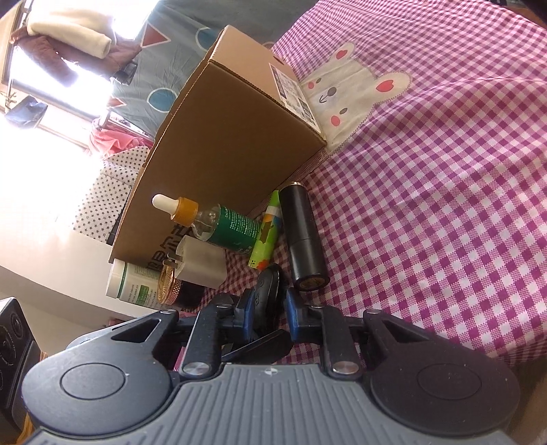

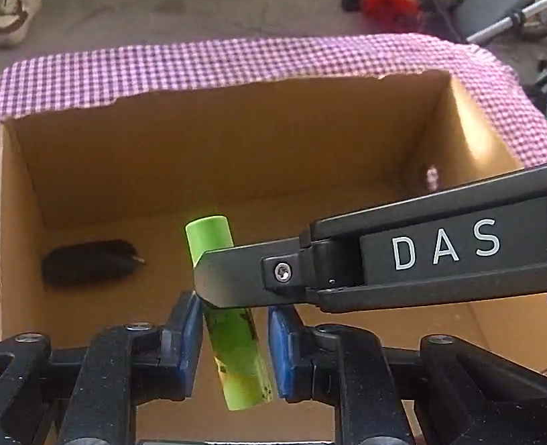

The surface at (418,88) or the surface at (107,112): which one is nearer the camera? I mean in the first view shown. The surface at (418,88)
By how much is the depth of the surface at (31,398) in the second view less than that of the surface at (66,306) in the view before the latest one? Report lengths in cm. 73.9 cm
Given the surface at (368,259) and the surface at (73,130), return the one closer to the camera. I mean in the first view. The surface at (368,259)
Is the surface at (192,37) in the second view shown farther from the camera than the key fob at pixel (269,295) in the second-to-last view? Yep
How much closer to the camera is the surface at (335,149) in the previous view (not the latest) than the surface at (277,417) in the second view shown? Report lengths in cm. 10.3 cm
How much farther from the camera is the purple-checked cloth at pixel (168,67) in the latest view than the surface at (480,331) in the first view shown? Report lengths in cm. 38.6 cm
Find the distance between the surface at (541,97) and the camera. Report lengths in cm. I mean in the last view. Approx. 112.1 cm
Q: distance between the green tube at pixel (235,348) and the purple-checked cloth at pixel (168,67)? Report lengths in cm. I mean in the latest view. Approx. 37.7 cm
